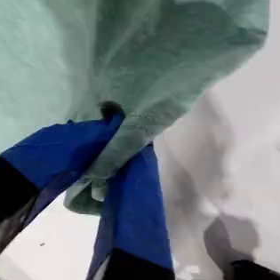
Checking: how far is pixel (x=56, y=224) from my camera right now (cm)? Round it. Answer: I'd estimate 32 centimeters.
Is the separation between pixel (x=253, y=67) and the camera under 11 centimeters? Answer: no
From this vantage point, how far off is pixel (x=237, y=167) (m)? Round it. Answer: Close to 0.25 meters.
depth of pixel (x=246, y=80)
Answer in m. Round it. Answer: 0.22 meters, roughly.
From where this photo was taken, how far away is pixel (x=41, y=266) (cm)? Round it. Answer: 36 centimeters.
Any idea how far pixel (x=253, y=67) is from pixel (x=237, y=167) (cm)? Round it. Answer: Best guess: 6 centimeters.
